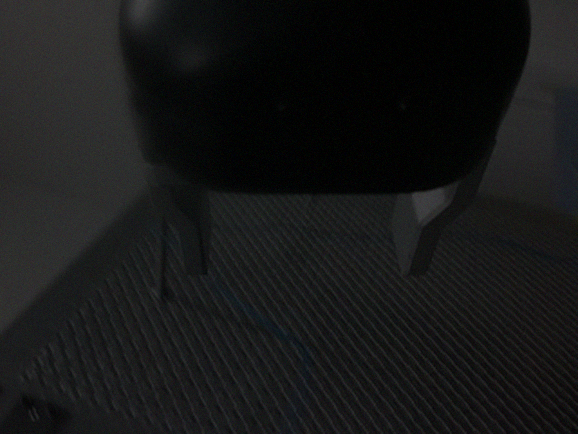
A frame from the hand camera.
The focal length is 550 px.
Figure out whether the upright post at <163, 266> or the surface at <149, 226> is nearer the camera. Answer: the upright post at <163, 266>
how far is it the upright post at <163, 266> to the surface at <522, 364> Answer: approx. 45.6 cm
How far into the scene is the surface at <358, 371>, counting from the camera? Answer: approx. 63.4 cm
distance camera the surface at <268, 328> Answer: approx. 66.8 cm
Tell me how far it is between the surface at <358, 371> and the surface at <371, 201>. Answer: approx. 37.4 cm
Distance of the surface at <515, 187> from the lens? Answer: approx. 147.3 cm
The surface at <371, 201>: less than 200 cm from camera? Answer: yep
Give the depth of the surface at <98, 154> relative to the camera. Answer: approx. 178.2 cm
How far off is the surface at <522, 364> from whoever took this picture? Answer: approx. 68.6 cm
